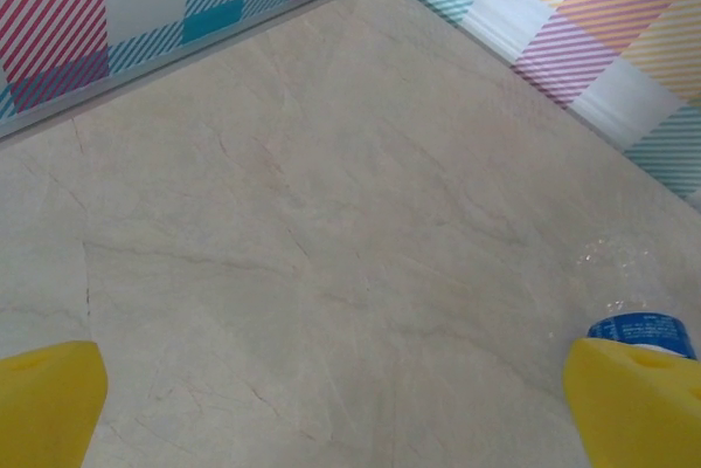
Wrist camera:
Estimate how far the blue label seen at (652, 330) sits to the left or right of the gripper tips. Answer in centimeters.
It's 22.4 cm to the right.
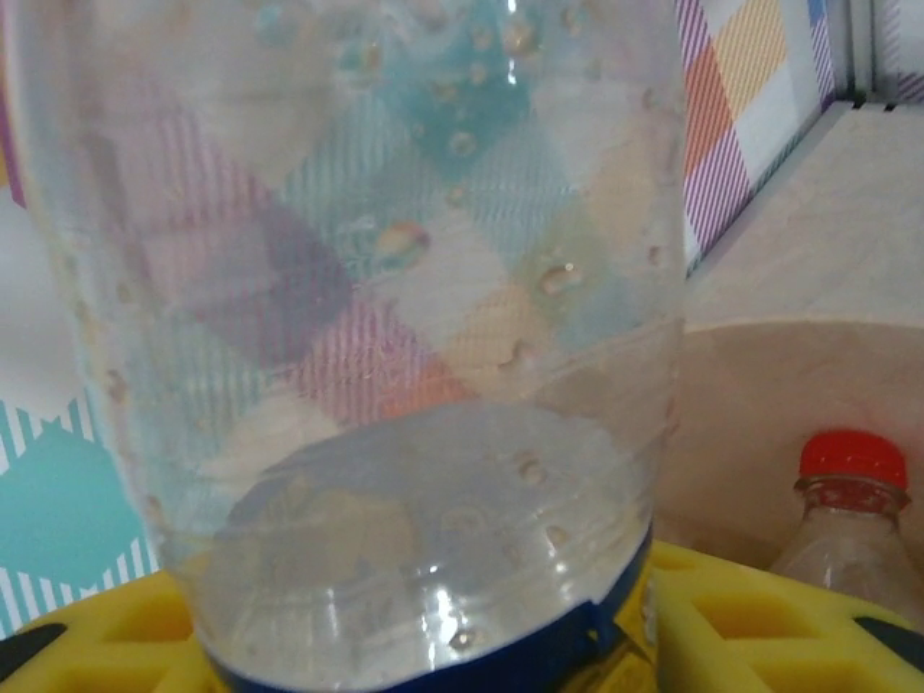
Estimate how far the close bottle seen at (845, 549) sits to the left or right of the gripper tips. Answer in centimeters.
It's 13.9 cm to the right.
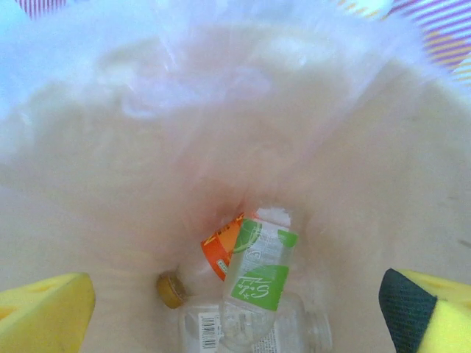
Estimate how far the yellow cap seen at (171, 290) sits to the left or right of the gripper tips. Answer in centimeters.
It's 7.3 cm to the left.
